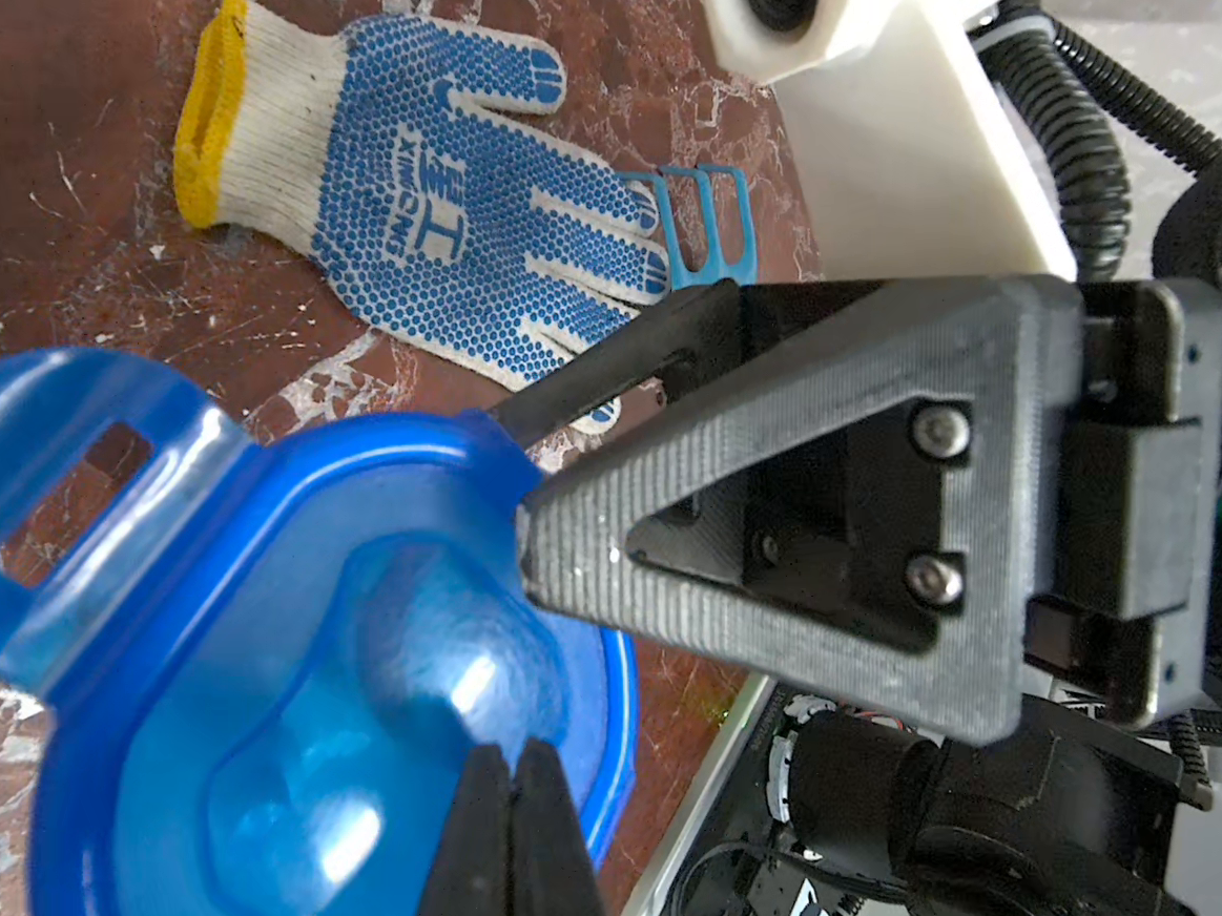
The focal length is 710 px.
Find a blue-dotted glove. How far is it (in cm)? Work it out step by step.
Pixel: (477, 235)
Edge pixels: (196, 67), (669, 279)
Size in the image = √((669 − 196)² + (279 − 67)²) = 518 px
Physical size ≈ 21.8 cm
Depth = focal length × physical size ÷ size in the image = 710 × 21.8 ÷ 518 = 29.9 cm
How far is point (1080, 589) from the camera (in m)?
0.106
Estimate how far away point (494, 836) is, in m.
0.076
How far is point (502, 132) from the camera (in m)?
0.297
